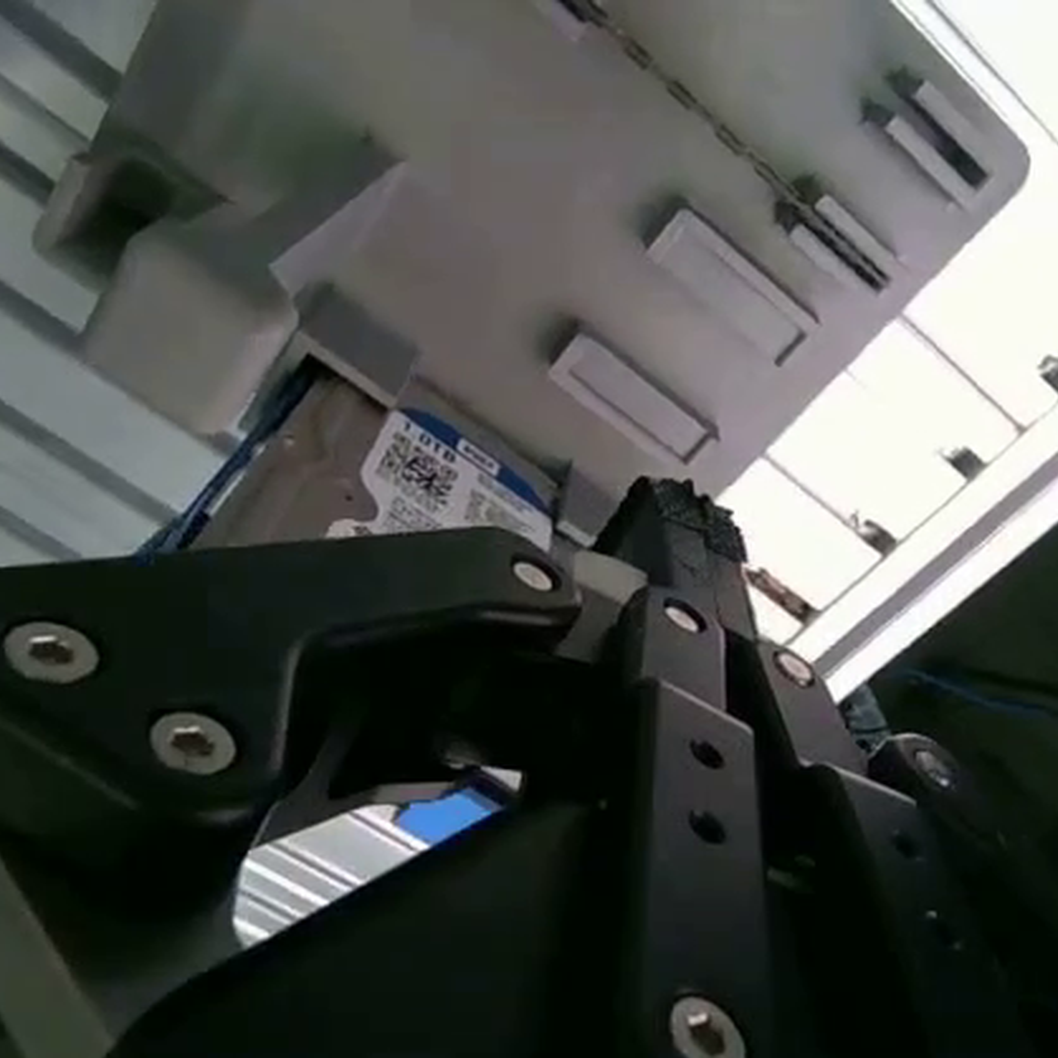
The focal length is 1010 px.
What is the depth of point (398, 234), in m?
0.300
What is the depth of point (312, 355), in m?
0.286
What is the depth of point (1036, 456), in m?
0.343
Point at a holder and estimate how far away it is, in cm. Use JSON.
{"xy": [537, 203], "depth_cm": 29.4}
